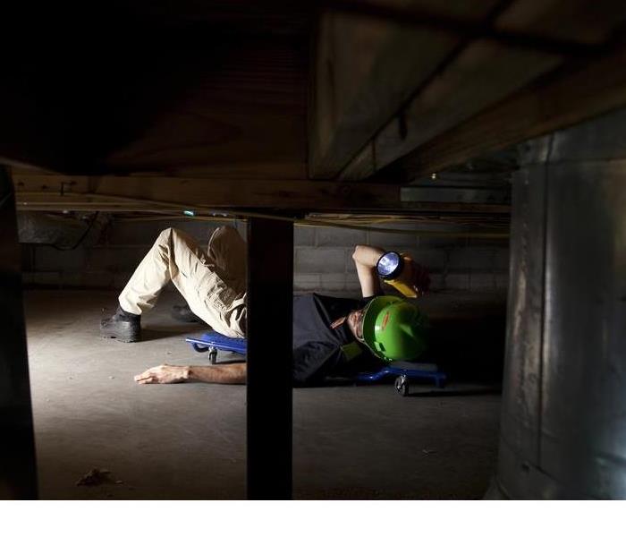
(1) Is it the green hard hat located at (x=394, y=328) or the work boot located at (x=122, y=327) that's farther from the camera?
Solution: the work boot
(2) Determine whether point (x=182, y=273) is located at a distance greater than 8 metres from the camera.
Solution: no
